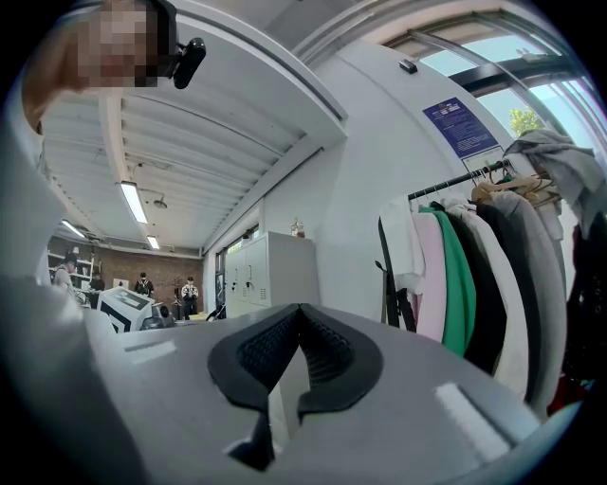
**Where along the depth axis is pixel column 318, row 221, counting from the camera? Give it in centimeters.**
110.2

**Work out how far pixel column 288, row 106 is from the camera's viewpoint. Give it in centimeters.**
76.1

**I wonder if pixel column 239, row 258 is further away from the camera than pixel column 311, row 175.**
No.

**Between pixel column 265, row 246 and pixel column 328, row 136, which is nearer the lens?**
pixel column 265, row 246

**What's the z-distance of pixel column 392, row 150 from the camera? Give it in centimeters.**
75.1

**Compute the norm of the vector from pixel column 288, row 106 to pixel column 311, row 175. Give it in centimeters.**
59.3

